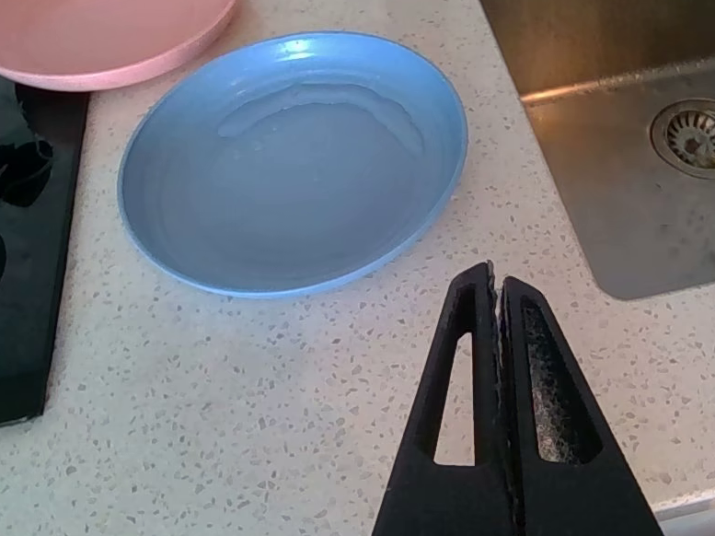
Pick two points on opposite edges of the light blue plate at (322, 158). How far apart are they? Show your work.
Physical size ~ 19.9 cm
Edges: (120, 205), (466, 125)
Apparent size = sqrt((466 - 120)**2 + (205 - 125)**2) = 355 px
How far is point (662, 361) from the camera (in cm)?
29.1
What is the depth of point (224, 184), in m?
0.365
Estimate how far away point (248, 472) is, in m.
0.278
